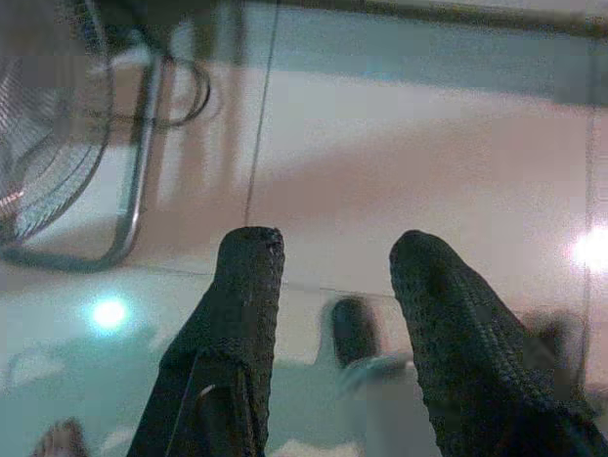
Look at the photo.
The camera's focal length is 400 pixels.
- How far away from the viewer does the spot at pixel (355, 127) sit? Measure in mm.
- 684 mm or so.
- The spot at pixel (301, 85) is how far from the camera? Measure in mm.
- Looks like 692 mm.
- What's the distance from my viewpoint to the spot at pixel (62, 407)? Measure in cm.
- 67.0 cm, roughly.
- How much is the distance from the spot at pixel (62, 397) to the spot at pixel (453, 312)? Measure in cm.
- My estimate is 79.2 cm.
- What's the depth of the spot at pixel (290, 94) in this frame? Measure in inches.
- I'd estimate 27.2 in.
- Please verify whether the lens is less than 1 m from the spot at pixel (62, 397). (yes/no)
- yes
